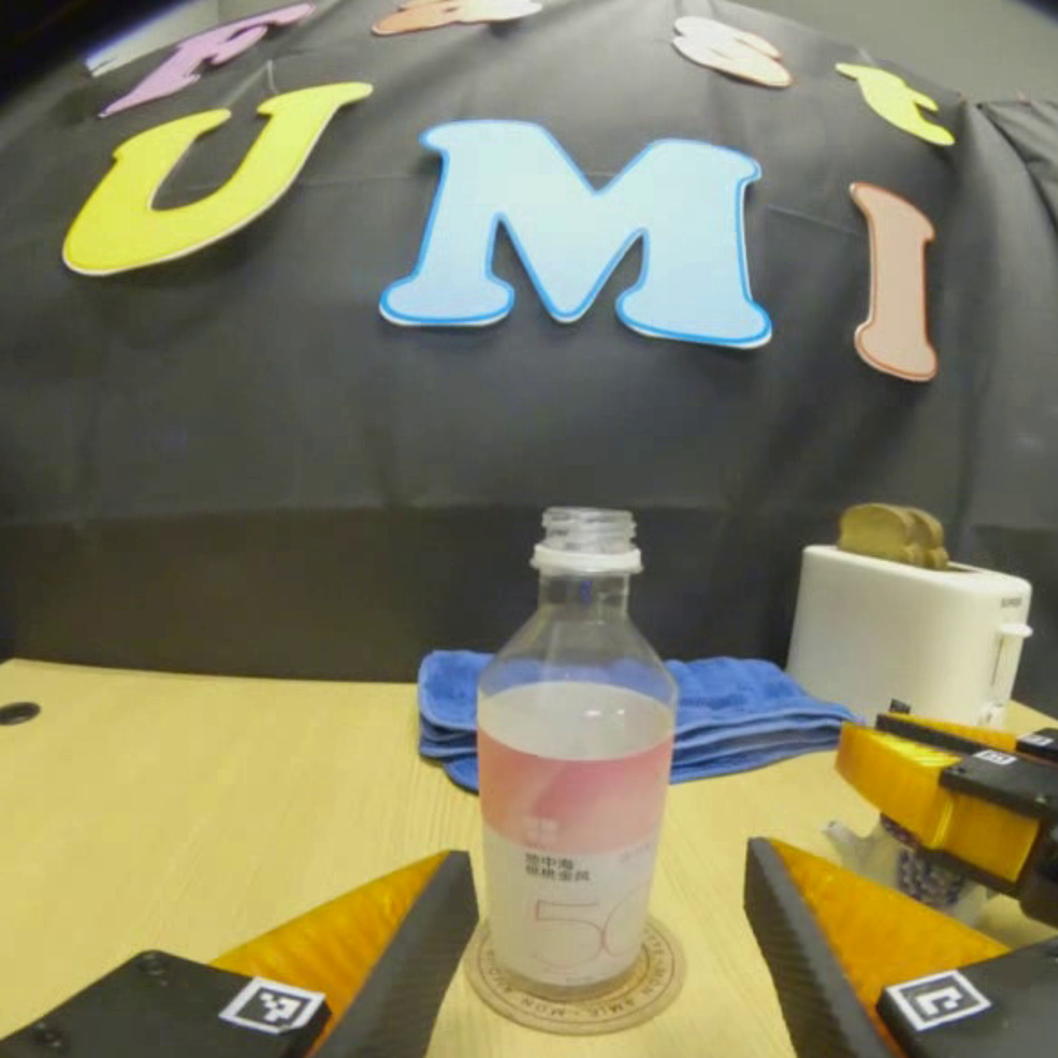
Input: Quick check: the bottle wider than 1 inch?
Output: Yep.
